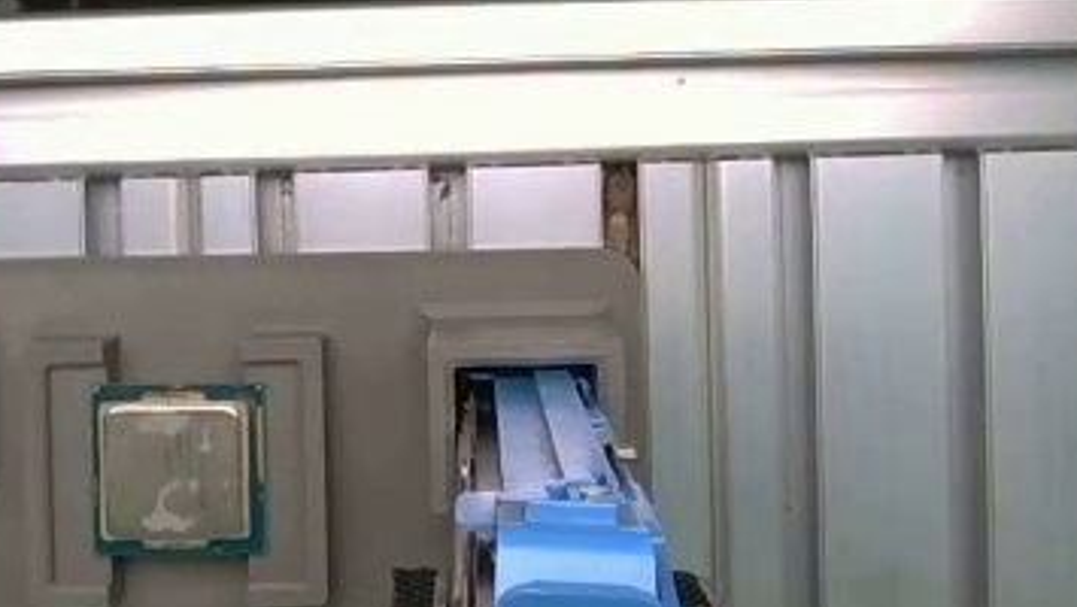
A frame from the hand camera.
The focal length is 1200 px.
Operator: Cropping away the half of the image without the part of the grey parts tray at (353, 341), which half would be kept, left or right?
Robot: left
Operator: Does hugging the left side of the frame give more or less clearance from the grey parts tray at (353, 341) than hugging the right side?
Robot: less
